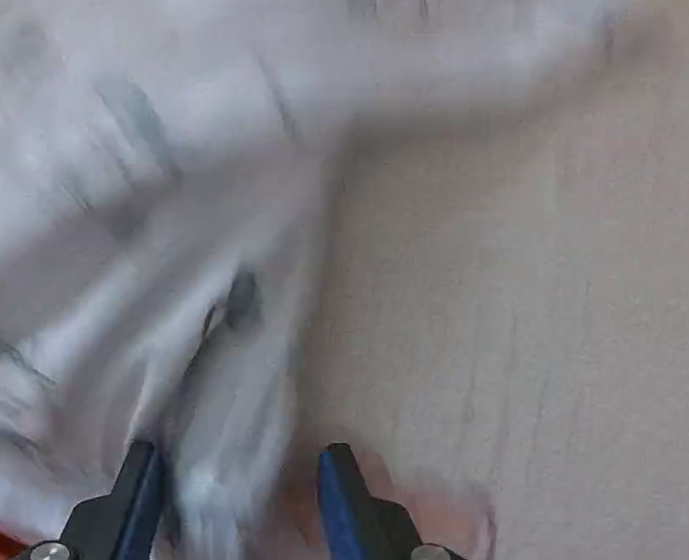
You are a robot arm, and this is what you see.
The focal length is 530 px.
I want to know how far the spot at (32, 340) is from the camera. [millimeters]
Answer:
around 120 millimeters
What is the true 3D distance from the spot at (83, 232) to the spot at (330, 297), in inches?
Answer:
around 2.8 inches
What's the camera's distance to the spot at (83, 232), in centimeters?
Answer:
around 13.5 centimeters
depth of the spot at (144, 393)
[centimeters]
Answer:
around 11.2 centimeters
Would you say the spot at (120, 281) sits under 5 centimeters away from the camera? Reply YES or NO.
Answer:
NO
